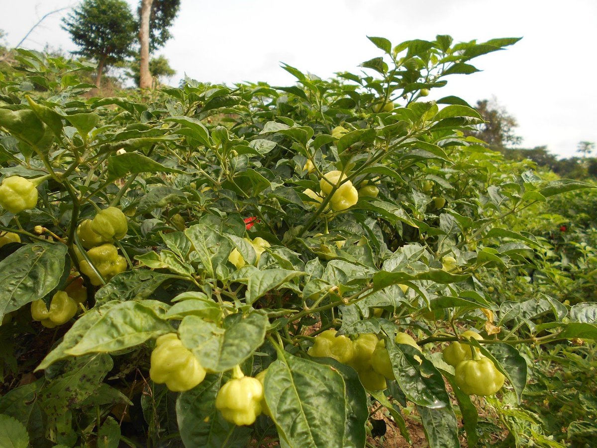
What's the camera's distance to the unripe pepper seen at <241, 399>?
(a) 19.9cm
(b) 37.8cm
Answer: (b)
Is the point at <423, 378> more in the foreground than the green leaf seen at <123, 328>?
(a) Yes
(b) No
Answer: (b)
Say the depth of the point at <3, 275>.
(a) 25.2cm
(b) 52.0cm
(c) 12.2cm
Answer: (b)
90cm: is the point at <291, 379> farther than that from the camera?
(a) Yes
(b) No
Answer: (b)
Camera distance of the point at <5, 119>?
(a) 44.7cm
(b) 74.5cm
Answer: (a)
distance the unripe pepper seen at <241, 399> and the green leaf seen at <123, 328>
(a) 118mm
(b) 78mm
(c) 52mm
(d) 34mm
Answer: (a)
